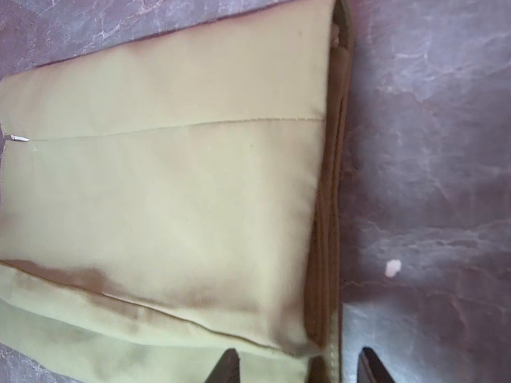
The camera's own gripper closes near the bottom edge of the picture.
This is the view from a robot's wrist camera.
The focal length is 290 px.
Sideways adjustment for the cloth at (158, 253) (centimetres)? 7.5 left
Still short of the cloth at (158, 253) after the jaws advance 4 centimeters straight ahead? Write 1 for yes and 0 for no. 1
